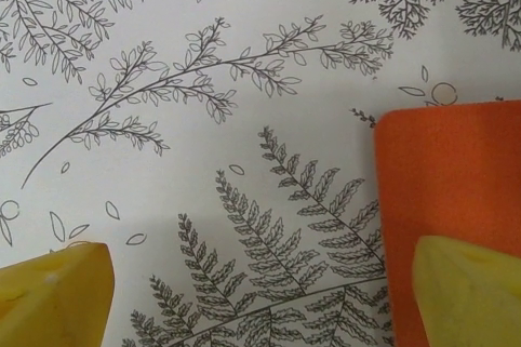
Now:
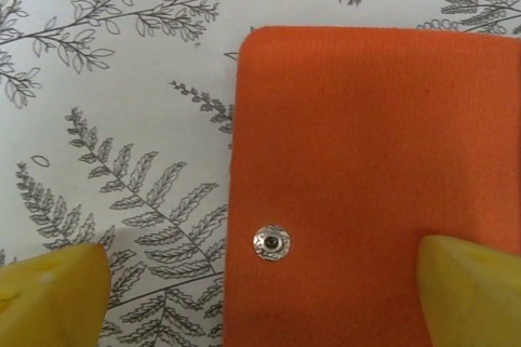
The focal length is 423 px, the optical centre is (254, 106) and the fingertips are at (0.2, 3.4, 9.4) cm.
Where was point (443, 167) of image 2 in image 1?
out of view
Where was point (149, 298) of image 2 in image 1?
[330, 293]
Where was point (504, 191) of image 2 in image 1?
out of view
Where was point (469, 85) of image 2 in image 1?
out of view
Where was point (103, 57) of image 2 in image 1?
[291, 84]
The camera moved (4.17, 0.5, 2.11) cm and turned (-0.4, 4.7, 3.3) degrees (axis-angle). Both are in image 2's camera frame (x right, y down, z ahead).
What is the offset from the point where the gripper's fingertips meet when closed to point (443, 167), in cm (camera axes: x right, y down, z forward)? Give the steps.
Same point in image 1: out of view, so can't triangulate
Depth ≈ 9.9 cm
Right of the camera = (x - centre x) · depth / focal length = (443 - 254) · 9.9 / 423 = 4.4 cm
Down from the camera = (y - centre y) · depth / focal length = (167 - 106) · 9.9 / 423 = 1.4 cm
Offset = (right, down, depth) - fingertips = (4.4, 1.4, 9.9) - (0.2, 3.4, 9.4) = (4.2, -2.0, 0.5) cm
Between the fingers? maybe
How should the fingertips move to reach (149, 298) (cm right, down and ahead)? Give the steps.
Same point in image 1: (330, 293)
Lens distortion: small
Corrected for the turn = (330, 293) rotated by (0.4, -4.7, -3.3) degrees = (305, 284)
Parallax in x = 305 - 149 = 156 px
Pixels from centre = 305 - 254 = 51 px
Depth = (focal length · move right - pixels from centre · move ahead) / parallax = (423 · 4.17 - 51 · 2.11) / 156 = (1763.91 - 107.61) / 156 = 1656.3 / 156 = 10.6 cm
Right of the camera = (x - centre x) · depth / focal length = (149 - 254) · 10.6 / 423 = -2.6 cm
Down from the camera = (y - centre y) · depth / focal length = (298 - 106) · 10.6 / 423 = 4.8 cm
Offset = (right, down, depth) - fingertips = (-2.6, 4.8, 10.6) - (0.2, 3.4, 9.4) = (-2.8, 1.4, 1.2) cm
Between the fingers? maybe
